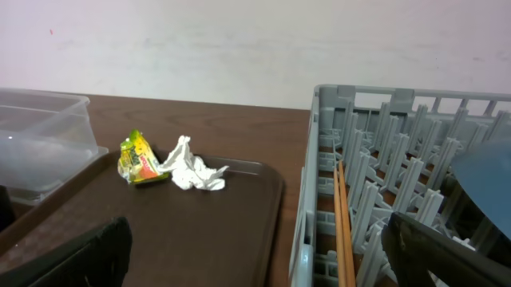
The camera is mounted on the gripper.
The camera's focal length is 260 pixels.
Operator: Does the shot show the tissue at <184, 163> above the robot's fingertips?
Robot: Yes.
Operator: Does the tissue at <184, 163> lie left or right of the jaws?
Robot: Easy: left.
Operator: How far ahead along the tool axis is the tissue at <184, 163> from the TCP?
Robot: The tissue at <184, 163> is 0.246 m ahead.
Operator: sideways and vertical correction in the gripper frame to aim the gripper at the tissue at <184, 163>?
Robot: You'd move 0.098 m left and 0.107 m down.
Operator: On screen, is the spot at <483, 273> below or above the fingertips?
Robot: In the image, the spot at <483, 273> is below the fingertips.
